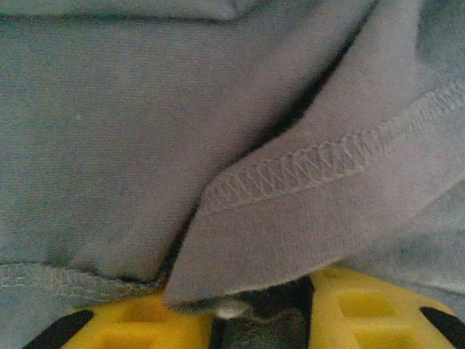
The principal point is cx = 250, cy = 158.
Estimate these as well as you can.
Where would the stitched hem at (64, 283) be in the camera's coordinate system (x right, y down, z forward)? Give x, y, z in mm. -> (-51, 34, 85)
